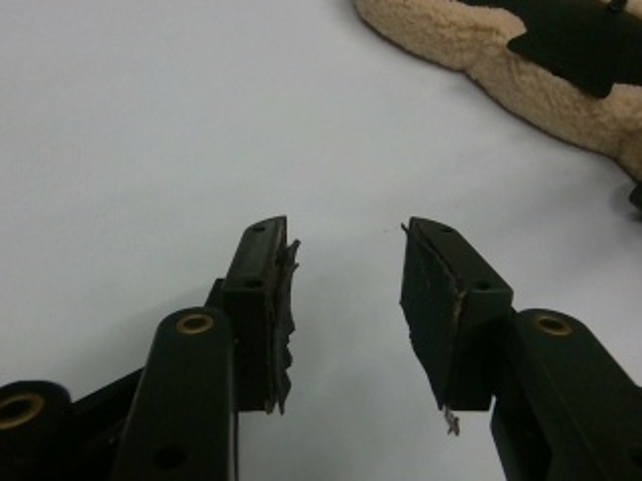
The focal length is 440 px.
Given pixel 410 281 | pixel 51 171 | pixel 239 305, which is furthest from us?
pixel 51 171

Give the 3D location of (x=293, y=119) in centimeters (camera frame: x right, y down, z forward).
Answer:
(-1.3, -5.9, 21.1)

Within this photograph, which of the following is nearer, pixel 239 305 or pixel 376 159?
pixel 239 305

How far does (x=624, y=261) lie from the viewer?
0.620 feet

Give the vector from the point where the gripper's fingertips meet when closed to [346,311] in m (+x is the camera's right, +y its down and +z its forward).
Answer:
(0.003, 0.024, 0.047)

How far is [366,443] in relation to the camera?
0.135 meters

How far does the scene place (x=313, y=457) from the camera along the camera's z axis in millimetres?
131

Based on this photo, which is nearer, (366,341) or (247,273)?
(247,273)

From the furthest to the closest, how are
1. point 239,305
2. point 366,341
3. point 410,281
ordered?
point 366,341 > point 410,281 > point 239,305

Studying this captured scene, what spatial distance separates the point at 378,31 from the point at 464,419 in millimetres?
217

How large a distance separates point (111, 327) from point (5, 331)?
3.3cm

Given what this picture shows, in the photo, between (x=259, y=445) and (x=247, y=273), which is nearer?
(x=247, y=273)

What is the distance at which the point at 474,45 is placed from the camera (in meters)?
0.230

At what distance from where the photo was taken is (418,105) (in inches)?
9.02

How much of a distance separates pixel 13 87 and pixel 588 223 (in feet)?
0.896

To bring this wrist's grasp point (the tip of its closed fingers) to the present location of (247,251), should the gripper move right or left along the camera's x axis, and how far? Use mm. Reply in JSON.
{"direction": "left", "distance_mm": 22}

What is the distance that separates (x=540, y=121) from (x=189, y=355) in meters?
0.222

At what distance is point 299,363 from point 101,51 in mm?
191

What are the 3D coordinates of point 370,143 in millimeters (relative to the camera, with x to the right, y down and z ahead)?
(23, -46, 209)

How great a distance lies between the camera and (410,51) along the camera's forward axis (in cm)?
25.0

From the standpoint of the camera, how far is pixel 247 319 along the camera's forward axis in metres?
0.078

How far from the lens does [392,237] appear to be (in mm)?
180

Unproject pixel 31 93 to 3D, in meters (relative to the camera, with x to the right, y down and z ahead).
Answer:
(-0.136, -0.069, 0.198)

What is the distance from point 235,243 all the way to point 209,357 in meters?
0.106

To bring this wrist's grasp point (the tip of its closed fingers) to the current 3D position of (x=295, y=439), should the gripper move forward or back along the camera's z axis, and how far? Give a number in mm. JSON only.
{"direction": "forward", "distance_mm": 22}

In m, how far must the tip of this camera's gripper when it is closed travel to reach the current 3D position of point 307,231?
0.066

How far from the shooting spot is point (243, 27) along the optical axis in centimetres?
24.7
